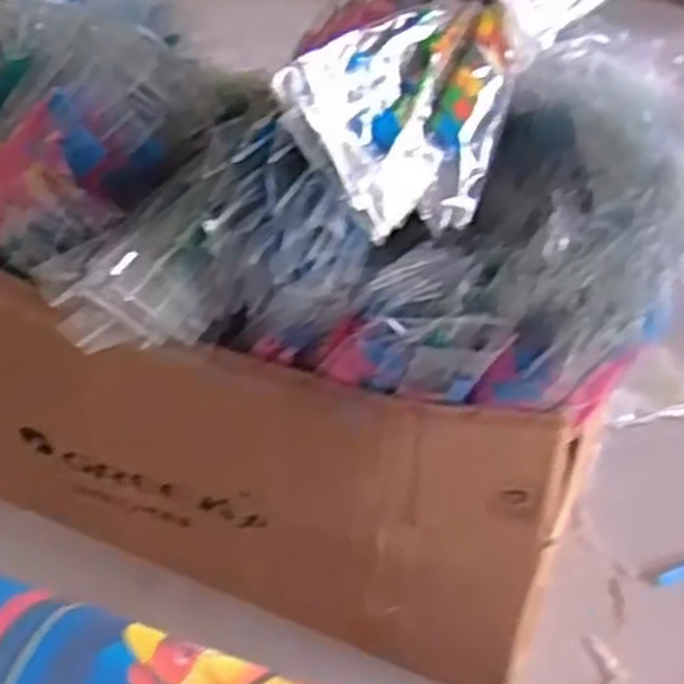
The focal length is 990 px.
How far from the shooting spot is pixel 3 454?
4.215 feet

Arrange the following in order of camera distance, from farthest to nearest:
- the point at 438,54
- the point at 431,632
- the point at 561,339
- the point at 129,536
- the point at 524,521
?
the point at 129,536
the point at 431,632
the point at 524,521
the point at 438,54
the point at 561,339

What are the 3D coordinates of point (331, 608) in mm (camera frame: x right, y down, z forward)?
(-14, 305, 1176)

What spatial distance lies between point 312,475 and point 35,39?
633mm

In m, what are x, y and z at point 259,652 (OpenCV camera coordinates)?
(-0.101, 0.372, 1.227)

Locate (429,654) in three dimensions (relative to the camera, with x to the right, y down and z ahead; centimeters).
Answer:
(9.6, 34.9, 116.5)

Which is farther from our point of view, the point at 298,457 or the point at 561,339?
the point at 298,457

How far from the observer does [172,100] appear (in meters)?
1.029

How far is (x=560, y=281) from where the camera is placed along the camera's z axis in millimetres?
815

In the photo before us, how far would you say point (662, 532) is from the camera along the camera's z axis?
1.804m

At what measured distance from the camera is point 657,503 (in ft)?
5.906

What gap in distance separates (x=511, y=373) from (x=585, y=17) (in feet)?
1.515

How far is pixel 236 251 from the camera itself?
88.8 centimetres

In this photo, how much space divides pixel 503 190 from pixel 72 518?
727 millimetres

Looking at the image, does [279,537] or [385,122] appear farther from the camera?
[279,537]

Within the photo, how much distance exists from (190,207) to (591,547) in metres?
0.836

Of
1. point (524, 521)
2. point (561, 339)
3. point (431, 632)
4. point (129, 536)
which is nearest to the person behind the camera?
point (561, 339)

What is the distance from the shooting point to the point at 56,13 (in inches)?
46.27

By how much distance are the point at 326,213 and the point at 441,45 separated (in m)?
0.199

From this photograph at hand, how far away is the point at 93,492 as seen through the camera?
1275 mm

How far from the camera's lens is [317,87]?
81.7cm

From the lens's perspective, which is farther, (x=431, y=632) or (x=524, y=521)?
(x=431, y=632)

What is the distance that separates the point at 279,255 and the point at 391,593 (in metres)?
0.445
